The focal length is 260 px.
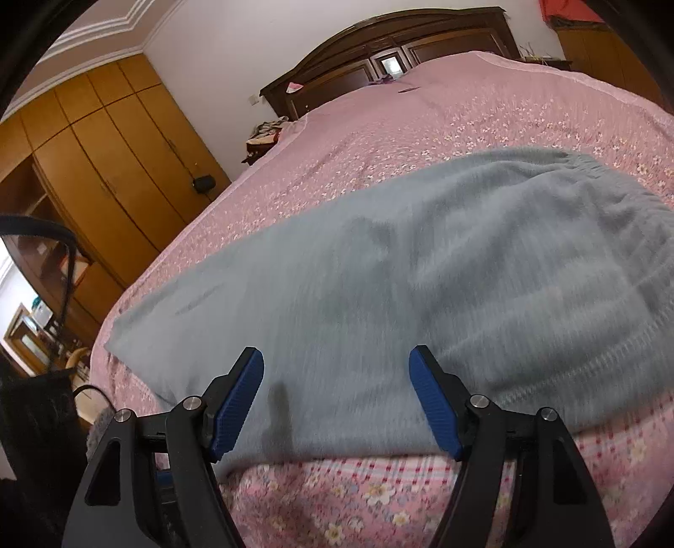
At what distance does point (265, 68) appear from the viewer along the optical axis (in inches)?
63.44

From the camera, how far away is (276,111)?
188.0 centimetres

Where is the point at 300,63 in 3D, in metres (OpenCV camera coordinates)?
(-0.259, -1.785, 1.508)

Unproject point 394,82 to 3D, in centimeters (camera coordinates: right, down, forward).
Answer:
(39.5, -129.6, 125.3)

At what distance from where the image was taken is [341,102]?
132.1 cm

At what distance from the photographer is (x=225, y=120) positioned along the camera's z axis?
206.5 centimetres

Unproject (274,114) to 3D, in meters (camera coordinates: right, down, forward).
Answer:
(-0.526, -1.552, 1.950)

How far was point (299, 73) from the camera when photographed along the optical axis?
1571 millimetres

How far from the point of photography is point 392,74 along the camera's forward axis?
4.670 ft

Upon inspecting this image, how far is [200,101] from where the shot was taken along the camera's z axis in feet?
6.299

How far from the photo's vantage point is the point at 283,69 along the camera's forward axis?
160.1 cm

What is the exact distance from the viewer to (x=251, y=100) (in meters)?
1.865
